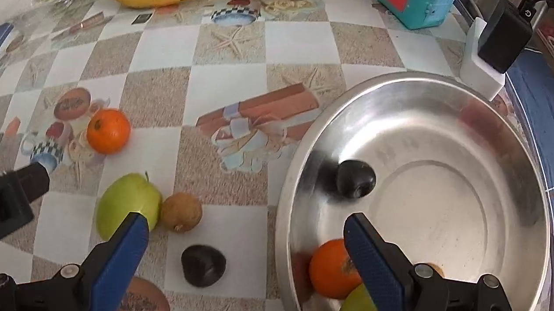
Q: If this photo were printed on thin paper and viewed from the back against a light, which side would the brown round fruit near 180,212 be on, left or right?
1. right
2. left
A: 1
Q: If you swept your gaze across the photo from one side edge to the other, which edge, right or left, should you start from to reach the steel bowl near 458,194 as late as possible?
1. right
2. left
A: 2
